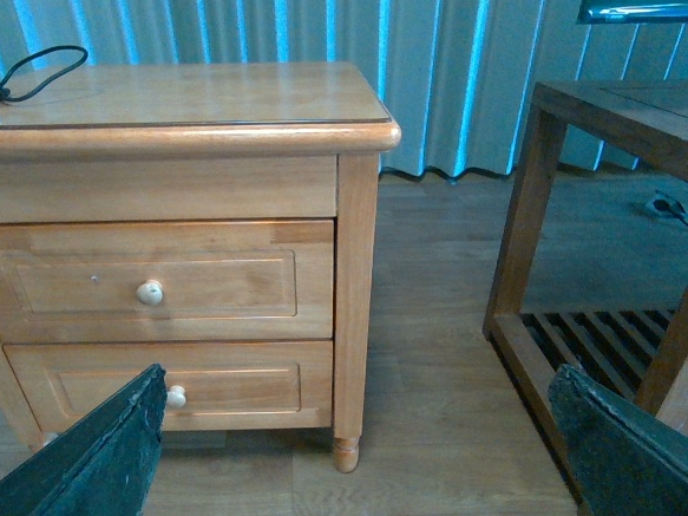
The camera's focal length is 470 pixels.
Robot, how far are your fingertips from the drawer knob located at column 149, row 291 (centimetres)? A rough figure will do.
Around 40 cm.
Q: how far are the fingertips from the wooden nightstand located at column 172, row 216 (centimetres)? A rough figure will do.
Around 38 cm.
